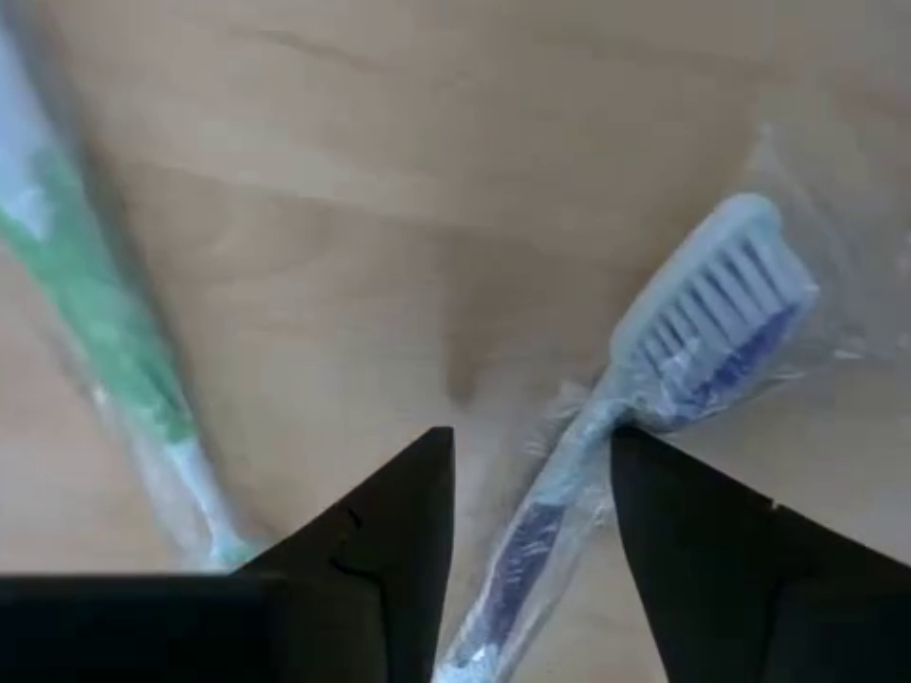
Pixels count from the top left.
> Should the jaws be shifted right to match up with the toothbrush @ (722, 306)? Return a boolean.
true
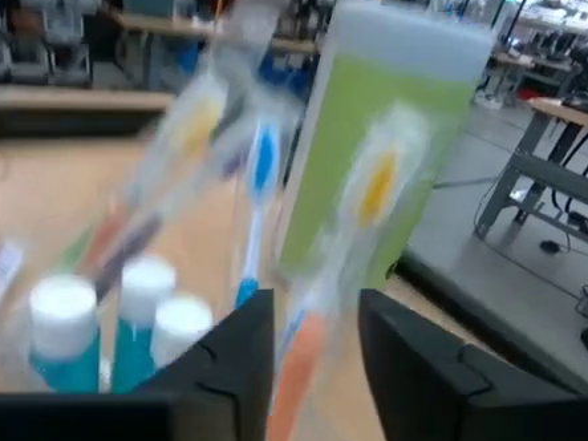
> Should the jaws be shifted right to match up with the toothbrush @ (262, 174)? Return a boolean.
false
